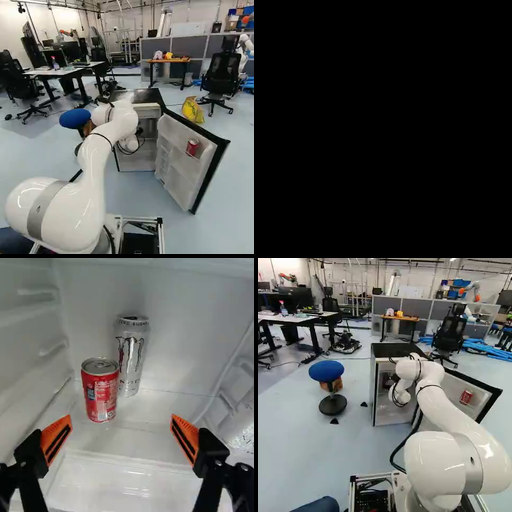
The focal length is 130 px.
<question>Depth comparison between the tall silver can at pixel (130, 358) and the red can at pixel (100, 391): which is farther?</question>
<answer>the tall silver can</answer>
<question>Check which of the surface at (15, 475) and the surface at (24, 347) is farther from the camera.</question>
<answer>the surface at (24, 347)</answer>
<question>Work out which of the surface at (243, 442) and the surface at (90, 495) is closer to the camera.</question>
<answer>the surface at (243, 442)</answer>
